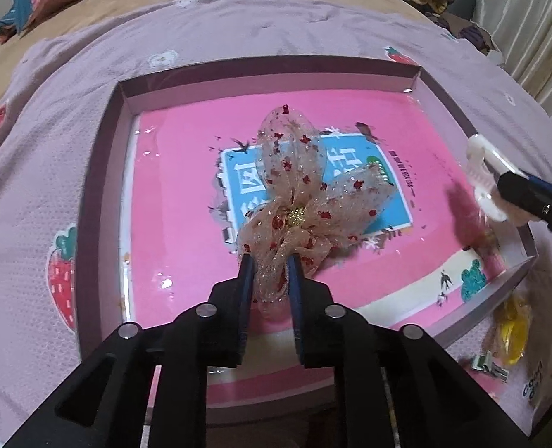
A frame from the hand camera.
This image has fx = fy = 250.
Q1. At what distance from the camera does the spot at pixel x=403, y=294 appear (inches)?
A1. The spot at pixel x=403, y=294 appears at a camera distance of 5.6 inches.

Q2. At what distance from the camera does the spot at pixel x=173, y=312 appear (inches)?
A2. The spot at pixel x=173, y=312 appears at a camera distance of 5.0 inches.

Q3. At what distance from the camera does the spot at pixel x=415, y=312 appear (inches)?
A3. The spot at pixel x=415, y=312 appears at a camera distance of 5.4 inches.

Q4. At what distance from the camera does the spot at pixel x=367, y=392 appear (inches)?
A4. The spot at pixel x=367, y=392 appears at a camera distance of 2.0 inches.

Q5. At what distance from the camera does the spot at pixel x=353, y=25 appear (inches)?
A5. The spot at pixel x=353, y=25 appears at a camera distance of 11.7 inches.

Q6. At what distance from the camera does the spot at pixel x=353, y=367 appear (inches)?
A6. The spot at pixel x=353, y=367 appears at a camera distance of 2.3 inches.

